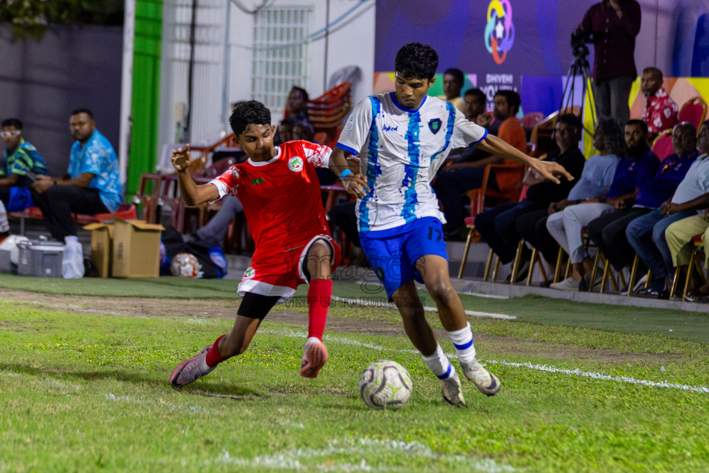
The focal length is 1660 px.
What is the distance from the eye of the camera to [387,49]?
2605cm

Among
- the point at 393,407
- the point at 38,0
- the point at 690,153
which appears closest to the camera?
the point at 393,407

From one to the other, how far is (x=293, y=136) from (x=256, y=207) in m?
14.0

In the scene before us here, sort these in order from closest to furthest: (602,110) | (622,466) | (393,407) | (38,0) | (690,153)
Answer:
(622,466)
(393,407)
(690,153)
(602,110)
(38,0)

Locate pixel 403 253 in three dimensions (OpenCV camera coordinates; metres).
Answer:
(0.23, 0.08, 7.66)

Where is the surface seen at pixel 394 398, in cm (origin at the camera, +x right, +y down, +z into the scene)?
(17, 69, 709)

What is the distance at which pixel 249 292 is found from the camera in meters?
8.01

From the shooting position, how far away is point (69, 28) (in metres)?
32.0

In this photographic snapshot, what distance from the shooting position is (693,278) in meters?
15.6

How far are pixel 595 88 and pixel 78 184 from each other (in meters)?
6.54

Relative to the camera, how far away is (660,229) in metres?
15.3

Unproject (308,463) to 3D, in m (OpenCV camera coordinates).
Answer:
(-0.15, 0.72, 5.23)

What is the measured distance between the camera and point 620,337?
1227 centimetres

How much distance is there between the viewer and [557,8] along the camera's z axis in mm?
22016

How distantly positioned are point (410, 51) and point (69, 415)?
2.35 metres

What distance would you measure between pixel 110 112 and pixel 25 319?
66.2ft

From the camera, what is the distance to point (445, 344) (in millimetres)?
11555

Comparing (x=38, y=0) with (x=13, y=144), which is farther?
(x=38, y=0)

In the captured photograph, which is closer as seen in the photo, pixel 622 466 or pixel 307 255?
pixel 622 466

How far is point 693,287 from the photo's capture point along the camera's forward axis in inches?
609

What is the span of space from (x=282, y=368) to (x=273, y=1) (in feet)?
68.9

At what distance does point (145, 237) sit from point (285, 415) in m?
13.6
